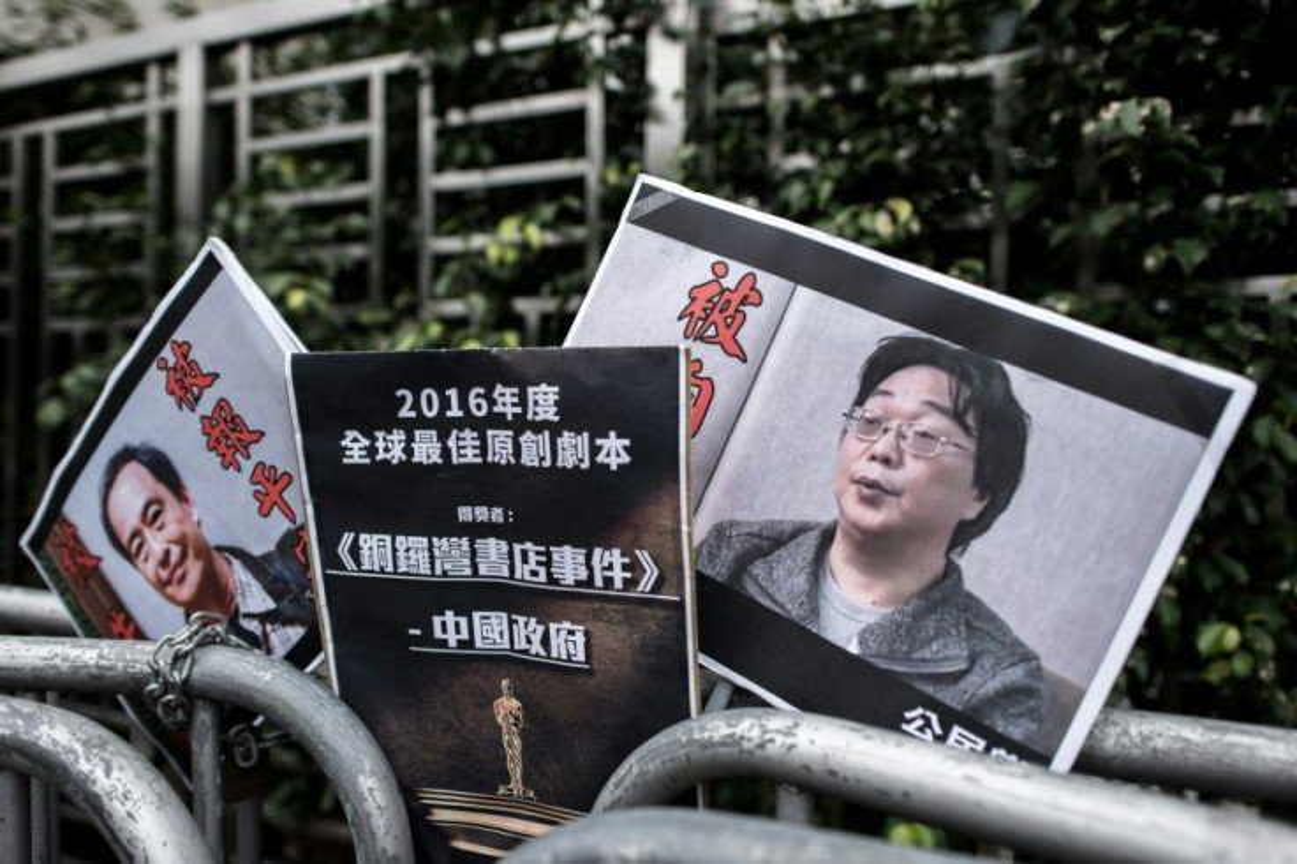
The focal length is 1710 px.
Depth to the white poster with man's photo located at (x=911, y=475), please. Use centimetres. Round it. 110 centimetres.
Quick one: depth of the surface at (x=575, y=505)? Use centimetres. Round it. 113 centimetres.
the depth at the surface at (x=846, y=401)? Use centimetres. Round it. 113 centimetres.
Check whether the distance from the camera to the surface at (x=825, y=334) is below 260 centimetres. Yes.
